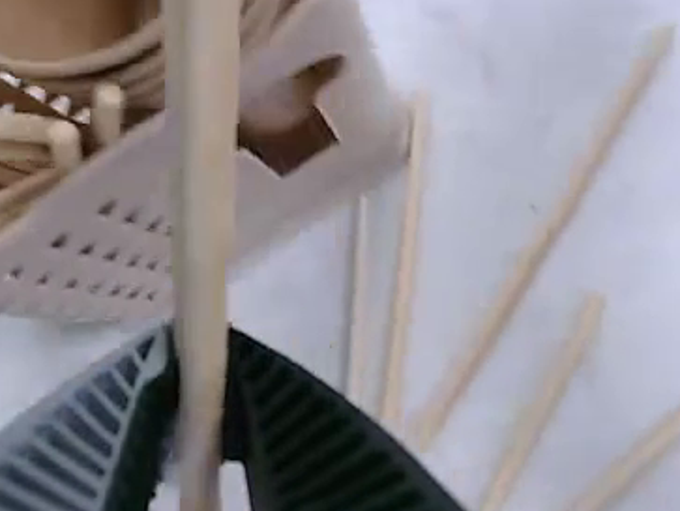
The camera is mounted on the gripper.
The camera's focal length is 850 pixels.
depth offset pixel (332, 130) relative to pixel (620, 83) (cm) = -5.6
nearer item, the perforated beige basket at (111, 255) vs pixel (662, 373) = perforated beige basket at (111, 255)
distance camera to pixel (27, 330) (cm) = 33.3
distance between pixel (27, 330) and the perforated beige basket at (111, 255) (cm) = 12.5
